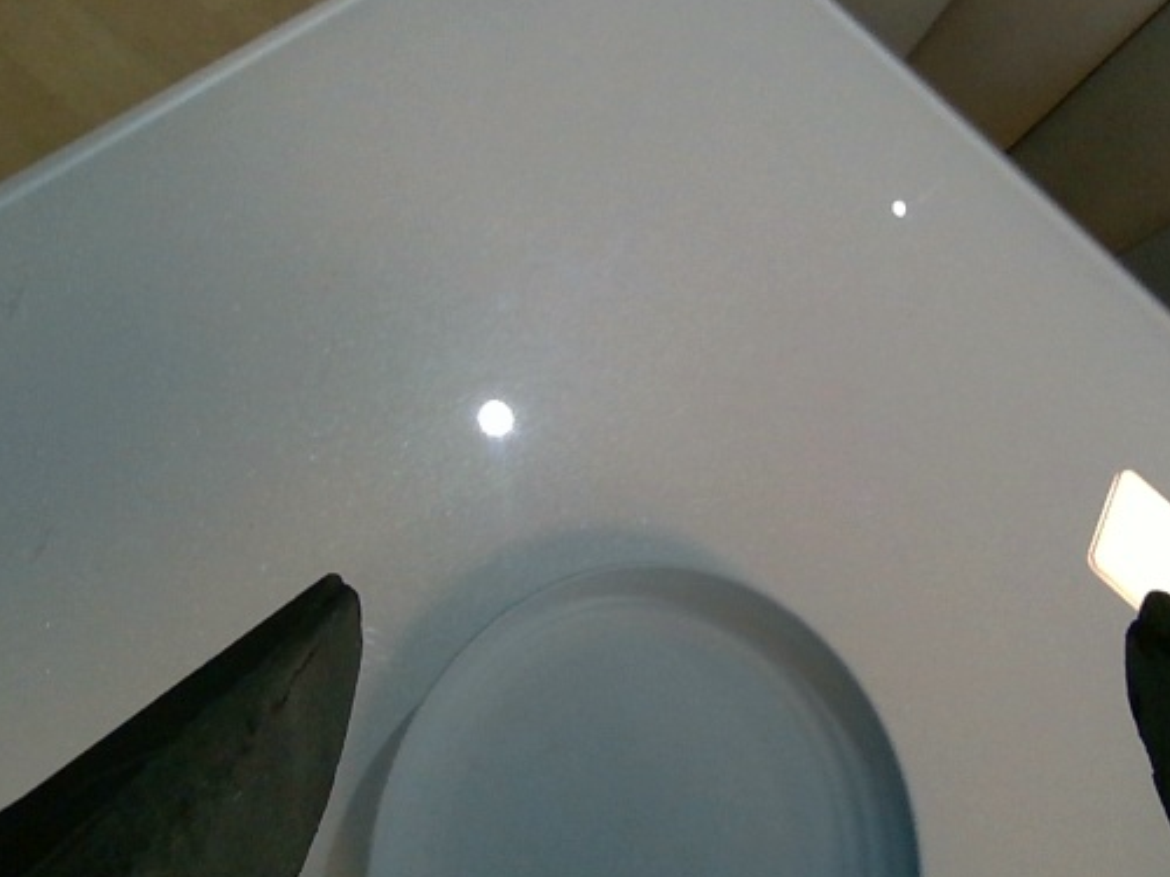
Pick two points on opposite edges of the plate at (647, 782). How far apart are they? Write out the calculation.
Physical span ≈ 19.1 cm
Opposite edges: (377, 767), (897, 767)
Span in the image = 897 - 377 = 520 px
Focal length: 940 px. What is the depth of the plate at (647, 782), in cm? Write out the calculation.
Depth = focal length * physical span / span in the image = 940 * 19.1 / 520 = 34.5 cm
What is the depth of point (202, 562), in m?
0.316
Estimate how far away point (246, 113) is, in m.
0.395
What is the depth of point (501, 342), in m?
0.398
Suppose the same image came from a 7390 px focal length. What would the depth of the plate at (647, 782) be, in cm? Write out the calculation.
Depth = focal length * physical span / span in the image = 7390 * 19.1 / 520 = 271.4 cm
